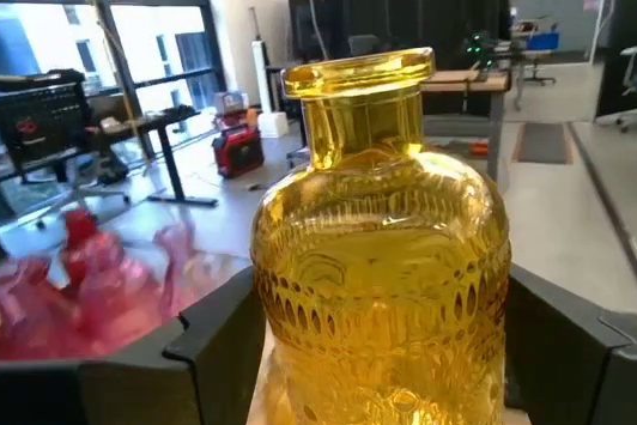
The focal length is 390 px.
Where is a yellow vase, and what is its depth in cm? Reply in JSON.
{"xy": [380, 244], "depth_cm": 7.2}
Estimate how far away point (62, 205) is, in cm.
326.1
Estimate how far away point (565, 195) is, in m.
2.86
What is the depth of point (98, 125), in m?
2.38
